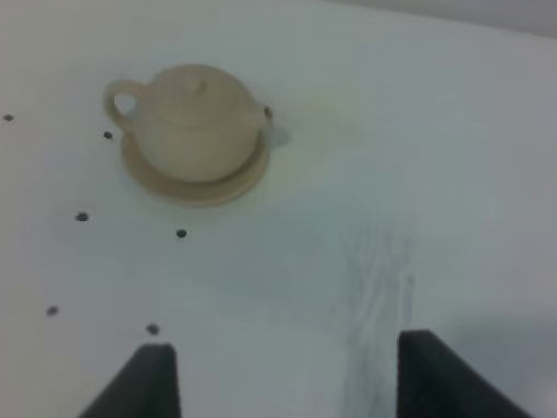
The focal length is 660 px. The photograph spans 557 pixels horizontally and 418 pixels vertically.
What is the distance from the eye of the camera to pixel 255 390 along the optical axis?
412mm

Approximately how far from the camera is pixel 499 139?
537mm

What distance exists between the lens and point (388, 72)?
1.855ft

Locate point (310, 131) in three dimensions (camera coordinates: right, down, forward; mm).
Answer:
(25, -62, 524)

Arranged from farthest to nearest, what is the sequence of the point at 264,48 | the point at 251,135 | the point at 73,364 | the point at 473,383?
1. the point at 264,48
2. the point at 251,135
3. the point at 73,364
4. the point at 473,383

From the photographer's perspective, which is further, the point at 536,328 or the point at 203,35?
the point at 203,35

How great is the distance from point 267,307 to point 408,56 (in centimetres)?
26.8

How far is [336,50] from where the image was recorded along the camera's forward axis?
1.882 feet

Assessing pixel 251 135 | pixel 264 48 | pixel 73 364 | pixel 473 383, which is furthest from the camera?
pixel 264 48

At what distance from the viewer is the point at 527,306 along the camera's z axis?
461 millimetres

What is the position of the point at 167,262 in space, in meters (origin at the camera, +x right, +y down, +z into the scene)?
(-0.076, 0.037, 0.451)

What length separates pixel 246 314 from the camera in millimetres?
438

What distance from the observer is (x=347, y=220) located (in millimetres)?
484

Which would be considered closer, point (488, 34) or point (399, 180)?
point (399, 180)

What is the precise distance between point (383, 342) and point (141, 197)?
0.643 feet

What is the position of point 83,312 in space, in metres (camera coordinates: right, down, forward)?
(-0.126, 0.067, 0.426)

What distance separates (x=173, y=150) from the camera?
44.2cm

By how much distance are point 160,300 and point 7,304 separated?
0.319 ft

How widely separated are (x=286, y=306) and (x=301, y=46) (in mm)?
243

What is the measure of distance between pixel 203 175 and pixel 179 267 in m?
0.065

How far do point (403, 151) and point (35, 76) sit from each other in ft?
0.977

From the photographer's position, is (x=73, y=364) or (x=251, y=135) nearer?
(x=73, y=364)

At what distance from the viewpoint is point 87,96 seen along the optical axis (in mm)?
520
